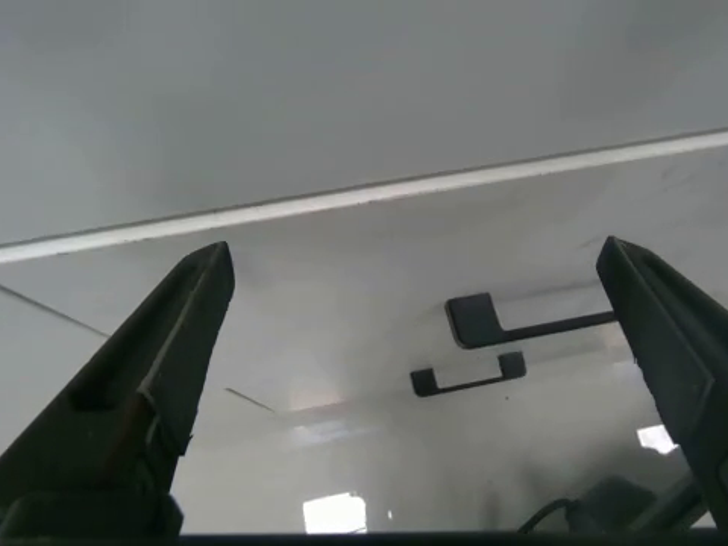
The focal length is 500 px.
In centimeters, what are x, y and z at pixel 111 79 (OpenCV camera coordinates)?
(-5.3, -4.1, 10.7)

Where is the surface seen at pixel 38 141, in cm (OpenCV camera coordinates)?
(-7.7, -3.1, 12.0)

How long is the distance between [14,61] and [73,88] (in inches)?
0.43

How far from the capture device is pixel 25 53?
96mm

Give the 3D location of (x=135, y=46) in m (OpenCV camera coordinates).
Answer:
(-0.045, -0.045, 0.099)

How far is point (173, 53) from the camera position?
10.4cm

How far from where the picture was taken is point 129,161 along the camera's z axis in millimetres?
134

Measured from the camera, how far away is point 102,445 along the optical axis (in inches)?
2.86

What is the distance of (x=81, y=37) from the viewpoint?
0.095 meters

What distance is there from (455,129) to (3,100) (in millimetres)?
119

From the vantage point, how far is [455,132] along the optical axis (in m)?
0.162

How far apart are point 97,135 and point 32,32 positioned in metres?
0.031

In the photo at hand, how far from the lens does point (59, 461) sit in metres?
0.070

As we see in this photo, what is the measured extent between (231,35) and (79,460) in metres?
0.083

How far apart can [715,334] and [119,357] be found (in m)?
0.109

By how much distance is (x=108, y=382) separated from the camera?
8.5 cm

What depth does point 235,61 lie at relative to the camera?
4.33 inches
